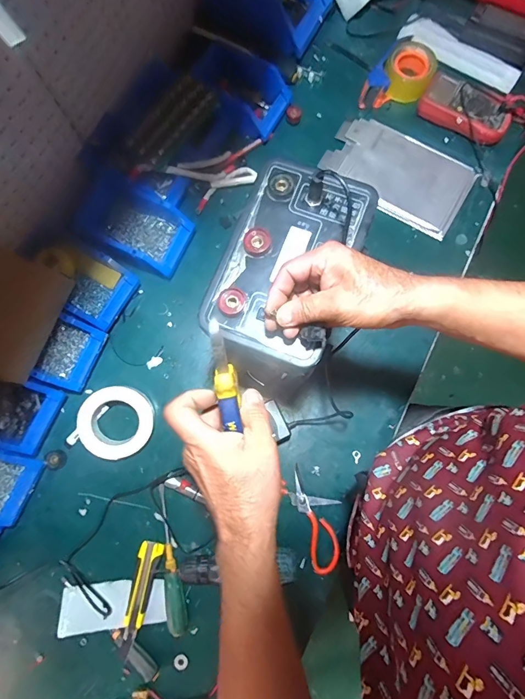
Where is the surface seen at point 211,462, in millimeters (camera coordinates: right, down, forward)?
(-44, 97, 324)

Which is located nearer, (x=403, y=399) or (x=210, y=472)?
(x=210, y=472)

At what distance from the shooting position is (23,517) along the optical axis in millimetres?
649

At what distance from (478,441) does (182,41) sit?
0.884 m

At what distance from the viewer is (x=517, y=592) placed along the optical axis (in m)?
0.194

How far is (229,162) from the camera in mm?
739

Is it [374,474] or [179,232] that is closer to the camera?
[374,474]

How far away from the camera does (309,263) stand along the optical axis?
34.8cm

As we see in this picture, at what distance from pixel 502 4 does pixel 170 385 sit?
104.2 cm

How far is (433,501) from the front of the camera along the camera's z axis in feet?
1.025

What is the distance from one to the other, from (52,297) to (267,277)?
1.320ft

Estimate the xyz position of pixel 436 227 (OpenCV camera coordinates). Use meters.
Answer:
(0.334, -0.233, 0.726)

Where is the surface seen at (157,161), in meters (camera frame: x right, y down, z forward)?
(-0.184, -0.331, 0.667)

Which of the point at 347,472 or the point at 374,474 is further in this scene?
the point at 347,472

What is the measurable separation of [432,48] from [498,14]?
132mm

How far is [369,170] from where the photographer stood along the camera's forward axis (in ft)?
2.419

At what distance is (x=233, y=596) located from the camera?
297 mm

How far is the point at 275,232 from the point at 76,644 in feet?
2.347

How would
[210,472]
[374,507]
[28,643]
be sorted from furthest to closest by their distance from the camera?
[28,643] > [374,507] > [210,472]

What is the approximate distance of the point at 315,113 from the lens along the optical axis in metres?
0.777

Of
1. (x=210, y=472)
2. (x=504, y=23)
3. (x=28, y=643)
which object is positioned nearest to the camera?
(x=210, y=472)

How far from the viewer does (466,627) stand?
20.7 centimetres

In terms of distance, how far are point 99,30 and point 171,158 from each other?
20.6cm
